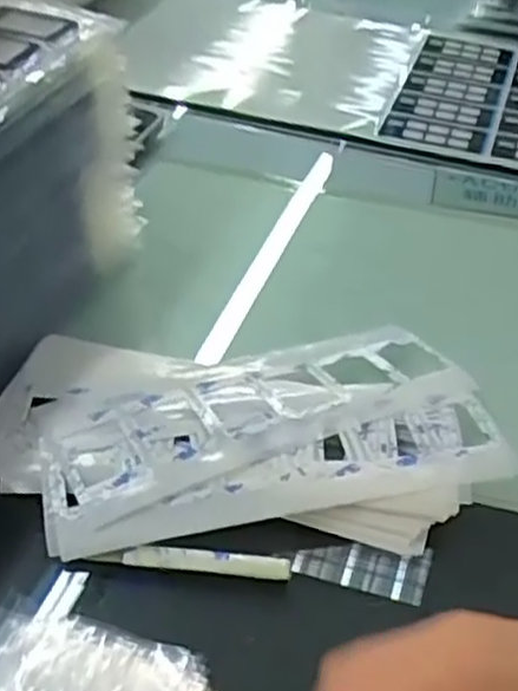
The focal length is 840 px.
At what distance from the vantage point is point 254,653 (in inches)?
14.05

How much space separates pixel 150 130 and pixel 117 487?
0.39 metres

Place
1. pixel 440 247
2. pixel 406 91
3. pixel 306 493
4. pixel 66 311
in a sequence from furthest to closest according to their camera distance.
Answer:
1. pixel 406 91
2. pixel 440 247
3. pixel 66 311
4. pixel 306 493

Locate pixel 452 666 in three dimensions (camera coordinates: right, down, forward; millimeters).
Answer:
(58, 95, 235)

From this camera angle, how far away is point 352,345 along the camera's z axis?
20.01 inches

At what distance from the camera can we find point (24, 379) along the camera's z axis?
0.46 metres

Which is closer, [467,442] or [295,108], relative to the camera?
[467,442]

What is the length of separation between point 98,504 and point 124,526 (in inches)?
0.69

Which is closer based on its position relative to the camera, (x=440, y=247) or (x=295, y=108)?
(x=440, y=247)

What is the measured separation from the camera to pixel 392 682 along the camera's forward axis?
235 millimetres

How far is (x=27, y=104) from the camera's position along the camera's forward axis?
44.6 cm

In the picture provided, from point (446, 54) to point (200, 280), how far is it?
1.447ft

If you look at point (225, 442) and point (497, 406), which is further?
point (497, 406)

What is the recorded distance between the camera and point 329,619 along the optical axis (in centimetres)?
36.3

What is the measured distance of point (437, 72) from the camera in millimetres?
860

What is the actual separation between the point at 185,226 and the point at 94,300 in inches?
4.08

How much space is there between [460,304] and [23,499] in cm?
40.6

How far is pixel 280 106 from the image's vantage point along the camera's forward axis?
0.79m

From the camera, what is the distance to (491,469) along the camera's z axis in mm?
414

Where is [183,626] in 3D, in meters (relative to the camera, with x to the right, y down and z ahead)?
(-0.035, 0.127, 0.365)

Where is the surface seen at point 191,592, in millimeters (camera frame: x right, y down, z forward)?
(-32, 114, 376)

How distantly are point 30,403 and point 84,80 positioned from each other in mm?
188

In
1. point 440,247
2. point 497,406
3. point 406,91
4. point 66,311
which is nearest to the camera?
point 66,311
